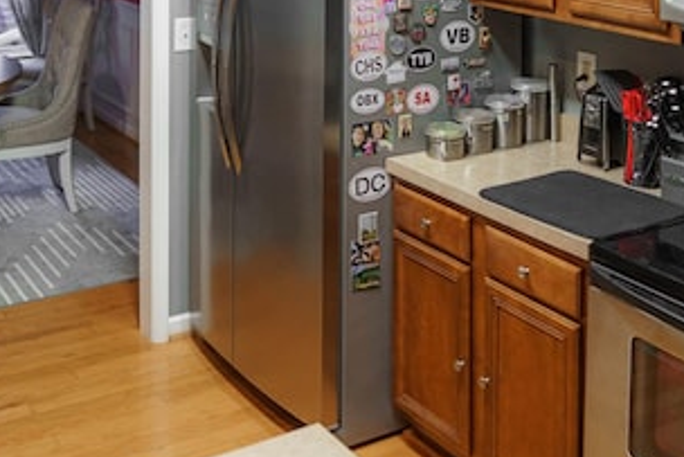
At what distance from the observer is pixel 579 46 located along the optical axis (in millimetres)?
3456

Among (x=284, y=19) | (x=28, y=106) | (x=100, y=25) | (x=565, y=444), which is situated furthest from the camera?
(x=100, y=25)

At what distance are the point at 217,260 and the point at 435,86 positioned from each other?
108 cm

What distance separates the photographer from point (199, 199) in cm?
412

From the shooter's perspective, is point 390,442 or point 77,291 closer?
point 390,442

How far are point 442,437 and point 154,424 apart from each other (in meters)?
0.97

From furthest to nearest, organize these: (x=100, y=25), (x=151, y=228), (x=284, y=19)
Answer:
(x=100, y=25) > (x=151, y=228) > (x=284, y=19)

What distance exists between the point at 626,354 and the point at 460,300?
2.15ft

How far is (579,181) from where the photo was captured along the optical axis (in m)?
3.12

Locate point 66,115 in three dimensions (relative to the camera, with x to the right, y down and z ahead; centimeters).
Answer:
(-135, -55, 555)

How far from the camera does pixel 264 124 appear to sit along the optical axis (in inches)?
142

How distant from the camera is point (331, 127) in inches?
131

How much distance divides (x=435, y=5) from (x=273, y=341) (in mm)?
1193

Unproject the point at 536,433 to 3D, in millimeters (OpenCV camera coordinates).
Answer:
(496, 519, 2978)

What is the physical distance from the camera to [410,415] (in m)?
3.50

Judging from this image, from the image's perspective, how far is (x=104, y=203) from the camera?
593 cm

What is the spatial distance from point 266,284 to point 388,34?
94cm

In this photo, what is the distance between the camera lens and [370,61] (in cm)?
328

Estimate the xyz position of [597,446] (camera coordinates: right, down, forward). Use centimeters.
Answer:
(60, 51, 275)

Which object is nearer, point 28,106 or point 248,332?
point 248,332

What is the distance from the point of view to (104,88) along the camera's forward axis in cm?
743

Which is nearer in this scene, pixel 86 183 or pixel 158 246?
pixel 158 246

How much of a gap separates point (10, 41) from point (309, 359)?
446cm
